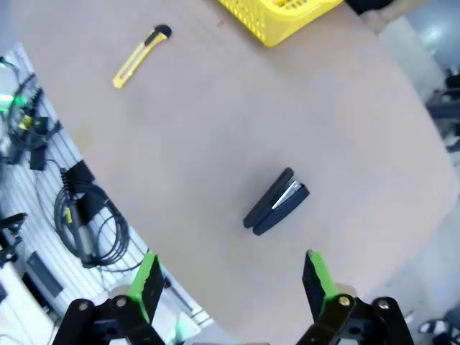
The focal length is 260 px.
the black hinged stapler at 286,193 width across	51 millimeters
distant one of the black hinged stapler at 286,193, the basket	the black hinged stapler
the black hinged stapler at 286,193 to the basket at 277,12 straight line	272 millimeters
